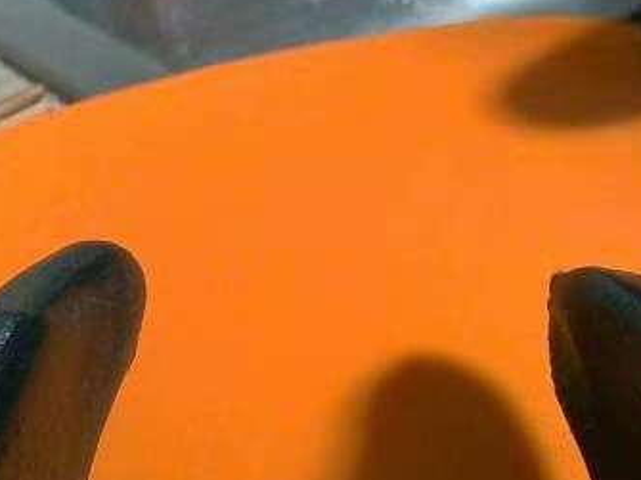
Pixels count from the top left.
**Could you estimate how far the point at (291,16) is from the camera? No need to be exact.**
roughly 48 centimetres

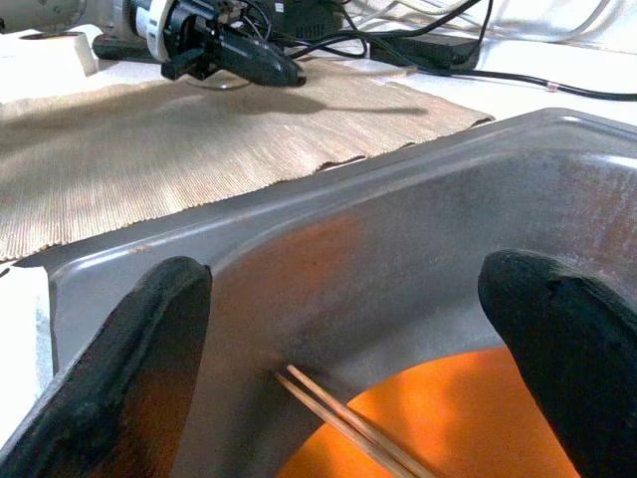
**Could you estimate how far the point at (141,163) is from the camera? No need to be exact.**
roughly 28 centimetres

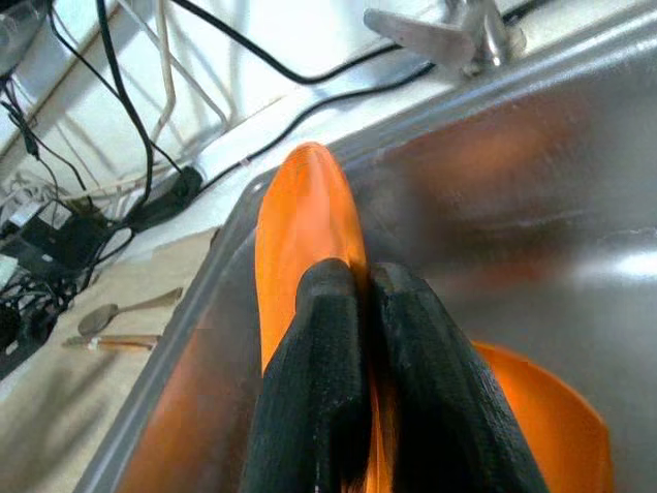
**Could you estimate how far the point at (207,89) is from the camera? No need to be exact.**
roughly 47 centimetres

